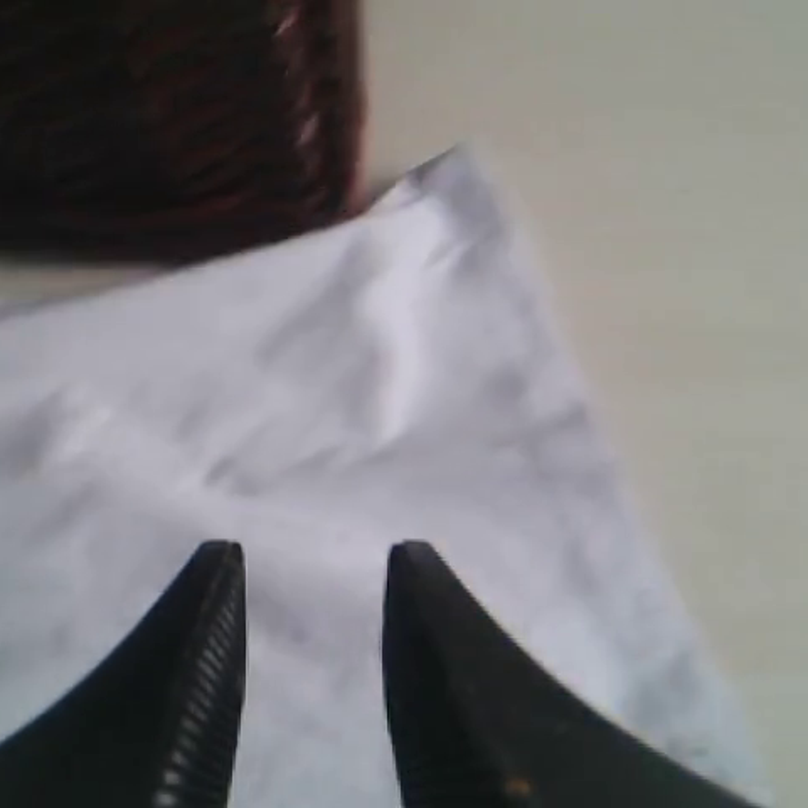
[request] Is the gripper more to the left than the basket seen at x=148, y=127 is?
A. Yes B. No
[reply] B
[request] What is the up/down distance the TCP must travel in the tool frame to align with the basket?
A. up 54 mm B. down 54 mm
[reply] A
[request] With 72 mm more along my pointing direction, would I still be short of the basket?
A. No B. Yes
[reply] B
